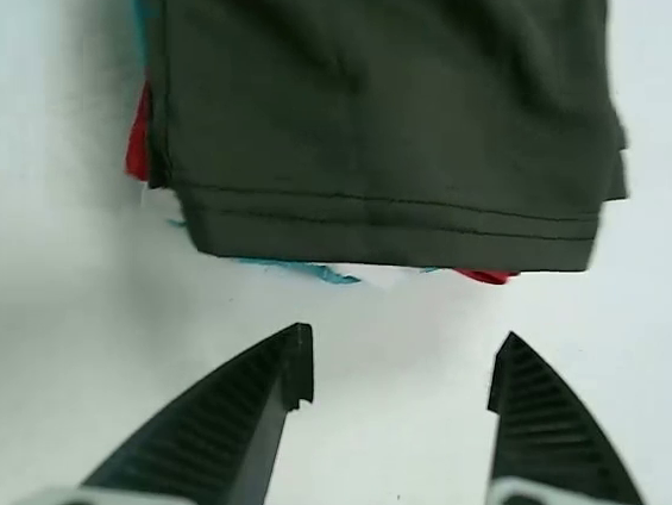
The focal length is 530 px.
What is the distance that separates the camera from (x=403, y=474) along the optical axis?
0.749 feet

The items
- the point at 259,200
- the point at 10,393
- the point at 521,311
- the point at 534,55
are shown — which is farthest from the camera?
the point at 521,311

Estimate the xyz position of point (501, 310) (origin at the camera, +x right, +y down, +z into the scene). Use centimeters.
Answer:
(7.5, 2.6, 24.2)

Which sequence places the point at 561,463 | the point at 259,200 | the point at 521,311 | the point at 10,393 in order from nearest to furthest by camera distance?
the point at 561,463
the point at 259,200
the point at 10,393
the point at 521,311

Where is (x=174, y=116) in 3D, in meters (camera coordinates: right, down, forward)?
(-0.043, -0.036, 0.144)

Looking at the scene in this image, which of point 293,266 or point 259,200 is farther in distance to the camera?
point 293,266

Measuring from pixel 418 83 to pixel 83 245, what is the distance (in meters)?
0.14

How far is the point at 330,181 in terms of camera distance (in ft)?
0.46

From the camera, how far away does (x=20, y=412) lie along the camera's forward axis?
0.20 metres

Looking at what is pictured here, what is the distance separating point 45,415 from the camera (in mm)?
204

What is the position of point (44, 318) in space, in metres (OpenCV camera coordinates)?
(-0.111, 0.025, 0.206)

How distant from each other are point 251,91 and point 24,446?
0.16 m

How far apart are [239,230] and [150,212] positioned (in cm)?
9.3

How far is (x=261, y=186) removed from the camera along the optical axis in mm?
139

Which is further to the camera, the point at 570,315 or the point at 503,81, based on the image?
the point at 570,315

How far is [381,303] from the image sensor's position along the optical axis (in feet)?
0.76

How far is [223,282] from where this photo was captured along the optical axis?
21.9cm

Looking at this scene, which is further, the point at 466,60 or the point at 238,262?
the point at 238,262

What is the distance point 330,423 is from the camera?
0.734 feet

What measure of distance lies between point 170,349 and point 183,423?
12.4cm

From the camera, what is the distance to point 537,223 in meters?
0.17

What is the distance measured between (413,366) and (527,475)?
0.15m
